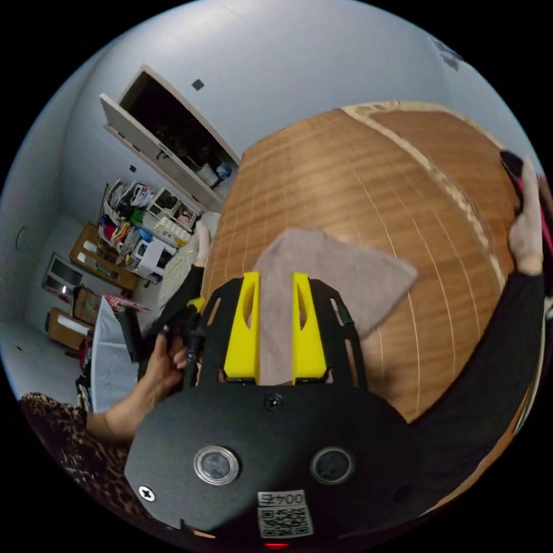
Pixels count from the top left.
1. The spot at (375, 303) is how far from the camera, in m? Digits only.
0.339
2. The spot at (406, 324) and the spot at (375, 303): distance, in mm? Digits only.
91
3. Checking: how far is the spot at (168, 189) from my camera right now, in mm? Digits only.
2635
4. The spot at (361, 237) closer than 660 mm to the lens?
yes
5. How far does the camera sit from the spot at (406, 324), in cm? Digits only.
28.2
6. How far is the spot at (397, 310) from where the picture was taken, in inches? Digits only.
12.0
